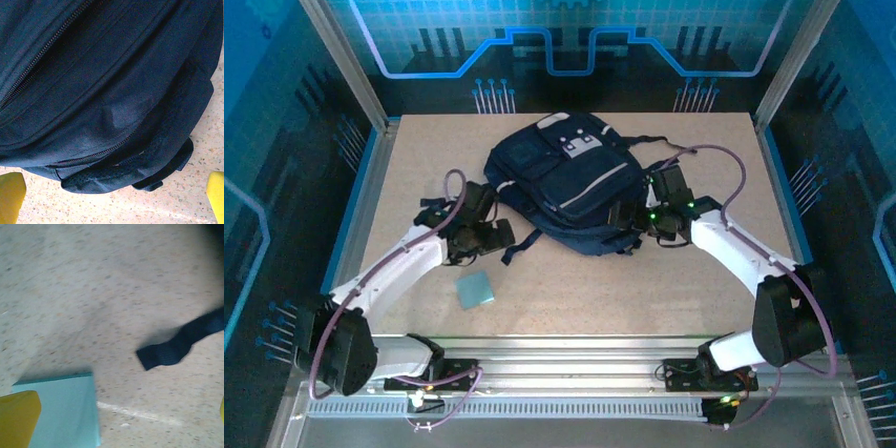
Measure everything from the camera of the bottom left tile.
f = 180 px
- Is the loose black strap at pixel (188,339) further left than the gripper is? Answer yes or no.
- No.
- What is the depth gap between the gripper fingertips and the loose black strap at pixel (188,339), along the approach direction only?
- 109 millimeters.
